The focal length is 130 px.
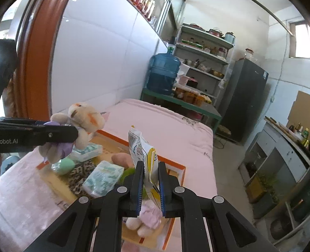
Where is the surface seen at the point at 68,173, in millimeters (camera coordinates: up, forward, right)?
(-99, 212, -187)

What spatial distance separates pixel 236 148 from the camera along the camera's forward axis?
189.8cm

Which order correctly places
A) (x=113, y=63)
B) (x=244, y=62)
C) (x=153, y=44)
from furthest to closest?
(x=244, y=62), (x=153, y=44), (x=113, y=63)

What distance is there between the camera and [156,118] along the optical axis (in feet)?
2.02

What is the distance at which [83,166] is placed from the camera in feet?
0.77

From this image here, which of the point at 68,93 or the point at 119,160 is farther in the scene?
the point at 68,93

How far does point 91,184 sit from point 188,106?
1083 mm

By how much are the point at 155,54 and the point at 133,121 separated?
0.94m

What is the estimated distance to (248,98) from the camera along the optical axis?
1.71 meters

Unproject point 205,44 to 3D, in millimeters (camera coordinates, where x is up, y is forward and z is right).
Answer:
(1621, 1965, 994)

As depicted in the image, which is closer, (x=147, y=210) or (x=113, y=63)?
(x=147, y=210)

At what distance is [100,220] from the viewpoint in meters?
0.05

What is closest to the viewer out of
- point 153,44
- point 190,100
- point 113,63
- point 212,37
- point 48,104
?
point 48,104

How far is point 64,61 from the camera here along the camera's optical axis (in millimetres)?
271

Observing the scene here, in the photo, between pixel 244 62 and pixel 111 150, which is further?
pixel 244 62

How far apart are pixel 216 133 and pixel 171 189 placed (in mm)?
2255

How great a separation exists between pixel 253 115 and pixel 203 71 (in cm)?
122.9

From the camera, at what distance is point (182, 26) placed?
169.1 centimetres

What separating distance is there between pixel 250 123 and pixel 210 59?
1.42 meters

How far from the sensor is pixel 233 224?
45mm

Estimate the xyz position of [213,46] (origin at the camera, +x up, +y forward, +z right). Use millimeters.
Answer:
(1587, 1956, 1152)

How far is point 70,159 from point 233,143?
8.102ft

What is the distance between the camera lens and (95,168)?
224mm
